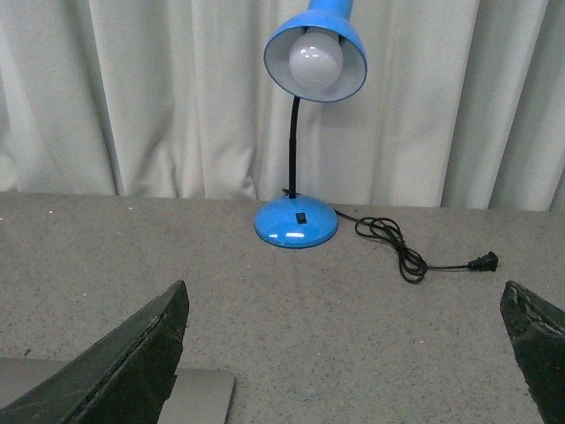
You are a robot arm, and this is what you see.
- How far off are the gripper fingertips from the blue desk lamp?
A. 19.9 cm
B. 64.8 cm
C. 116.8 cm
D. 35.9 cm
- D. 35.9 cm
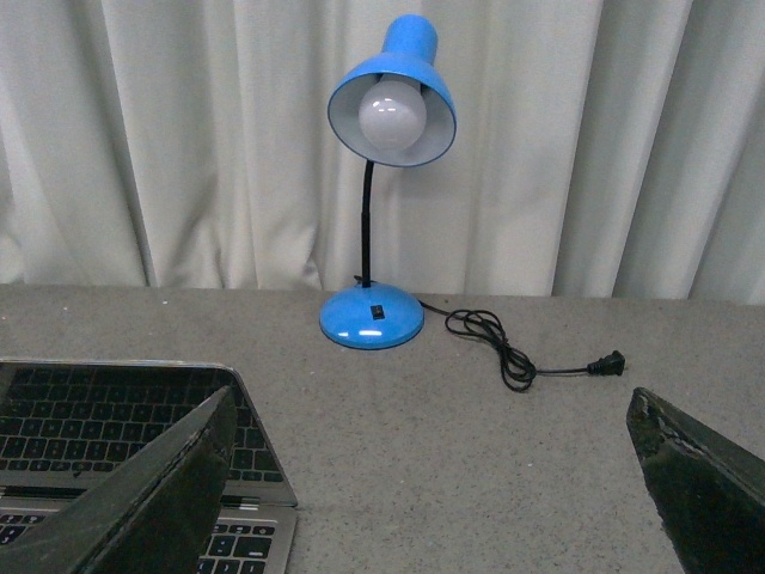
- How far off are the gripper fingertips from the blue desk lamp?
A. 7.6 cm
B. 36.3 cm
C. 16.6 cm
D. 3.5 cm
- B. 36.3 cm
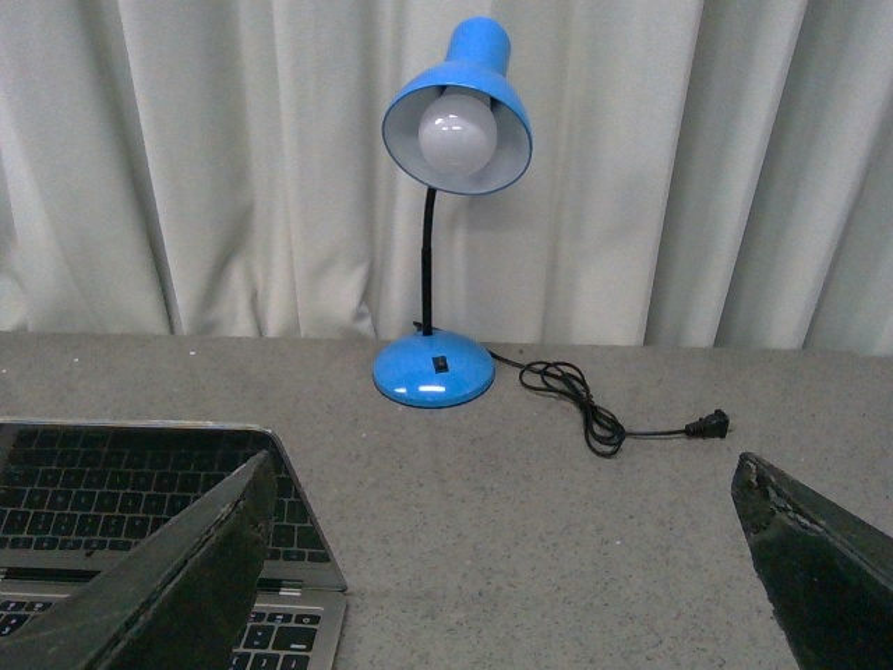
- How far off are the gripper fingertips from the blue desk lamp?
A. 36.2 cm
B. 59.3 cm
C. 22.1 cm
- A. 36.2 cm
